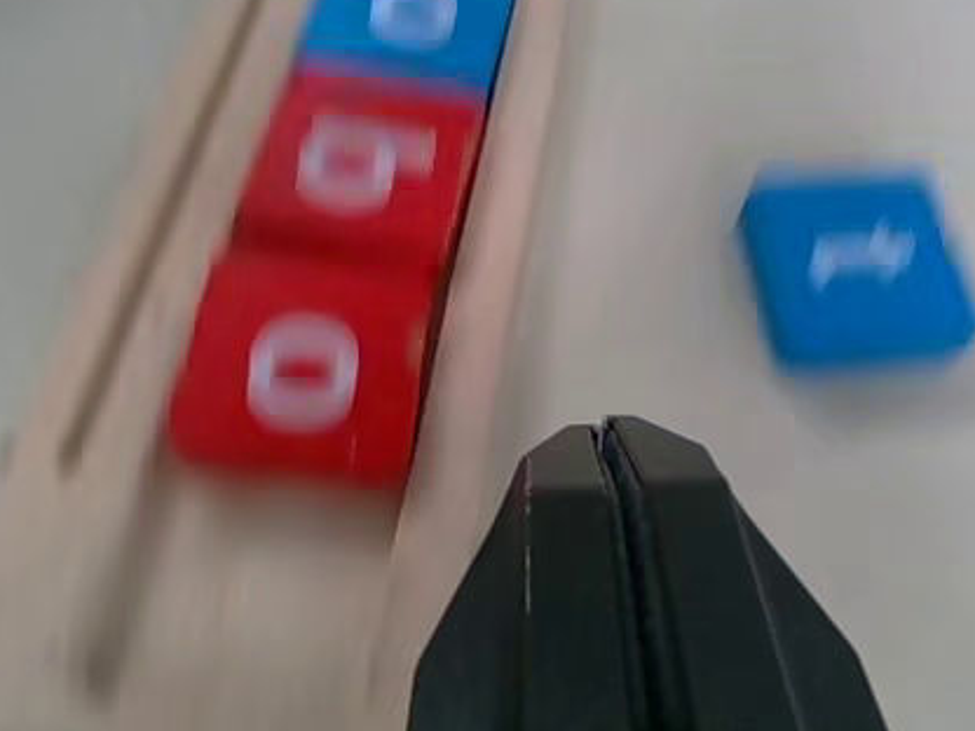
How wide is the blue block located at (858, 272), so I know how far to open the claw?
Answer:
To grasp the blue block located at (858, 272), the gripper must open about 1.4 inches.
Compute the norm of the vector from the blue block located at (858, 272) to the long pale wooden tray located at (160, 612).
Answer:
The distance separating the blue block located at (858, 272) and the long pale wooden tray located at (160, 612) is roughly 4.9 inches.
